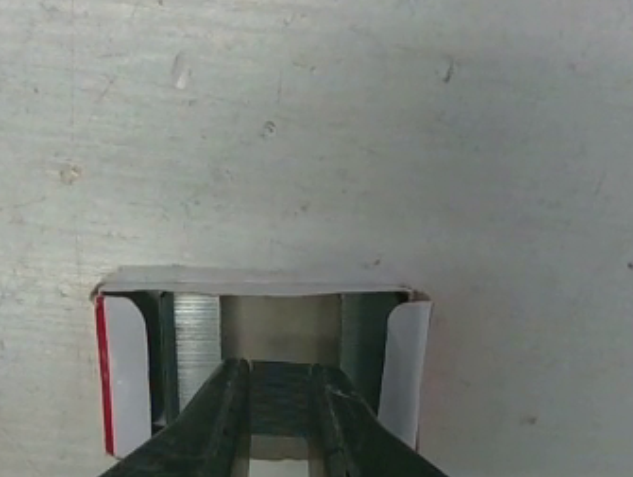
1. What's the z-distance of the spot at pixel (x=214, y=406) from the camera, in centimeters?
11.4 cm
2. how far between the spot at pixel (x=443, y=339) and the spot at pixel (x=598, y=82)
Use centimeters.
6.2 cm
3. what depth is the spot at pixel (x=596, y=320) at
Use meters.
0.165 m
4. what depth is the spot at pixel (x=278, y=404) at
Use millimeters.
149 mm
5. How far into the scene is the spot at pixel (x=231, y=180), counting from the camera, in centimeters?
15.7 cm
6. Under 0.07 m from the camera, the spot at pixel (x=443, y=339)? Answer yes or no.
No
